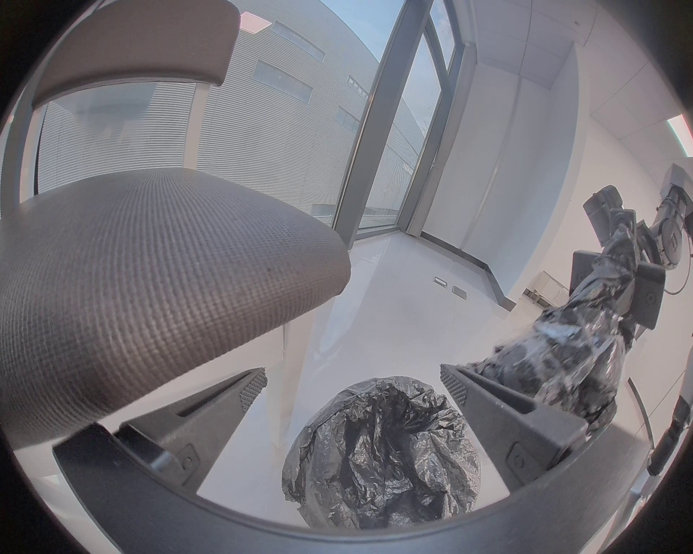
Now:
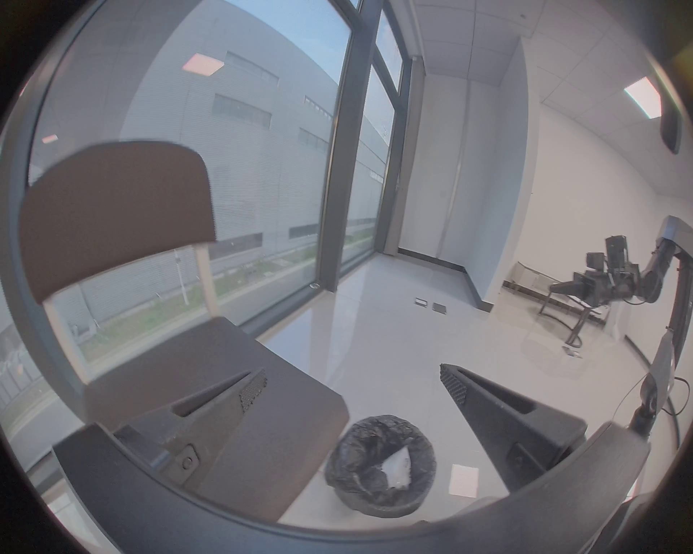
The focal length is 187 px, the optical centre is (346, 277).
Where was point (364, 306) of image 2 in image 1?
[375, 271]
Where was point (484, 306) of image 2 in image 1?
[506, 303]
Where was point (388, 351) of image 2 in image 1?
[396, 322]
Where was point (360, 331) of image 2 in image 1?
[367, 294]
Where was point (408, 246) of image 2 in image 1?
[432, 232]
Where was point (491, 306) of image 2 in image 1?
[512, 305]
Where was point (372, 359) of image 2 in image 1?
[375, 324]
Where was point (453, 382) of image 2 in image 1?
on the gripper
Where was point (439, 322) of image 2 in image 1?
[457, 308]
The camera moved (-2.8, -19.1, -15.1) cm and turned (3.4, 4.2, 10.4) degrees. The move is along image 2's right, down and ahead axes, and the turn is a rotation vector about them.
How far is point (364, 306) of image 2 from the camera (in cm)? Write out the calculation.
Match in image 1: (375, 271)
Lens distortion: small
Without the rotation = (375, 271) rotated by (-3.4, -4.2, -10.4) degrees = (361, 278)
Shift in y = 278 - 306 = -28 px
Pixels from centre = 278 - 277 = 1 px
Depth = (focal length * move down - pixels from centre * move ahead) / shift = (187 * (-19.1) - 1 * (-15.1)) / (-28) = (-3571.7 - (-15.1)) / (-28) = -3556.6 / (-28) = 127.0 cm
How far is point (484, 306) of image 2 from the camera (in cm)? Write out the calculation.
Match in image 1: (506, 303)
Lens distortion: too large to triangulate
Depth by eye ~ 147.8 cm
